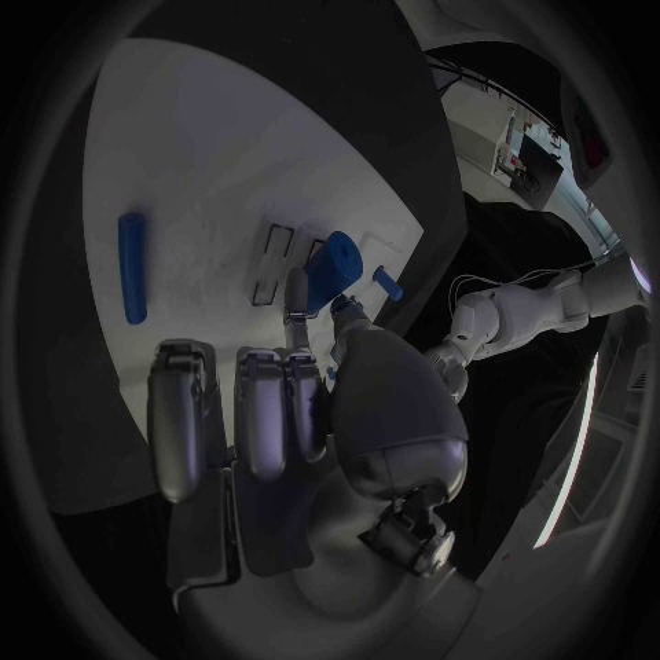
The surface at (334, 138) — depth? 110 mm
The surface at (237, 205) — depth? 99 mm
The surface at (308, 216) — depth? 138 mm
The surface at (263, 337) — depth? 184 mm
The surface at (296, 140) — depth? 97 mm
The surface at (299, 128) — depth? 92 mm
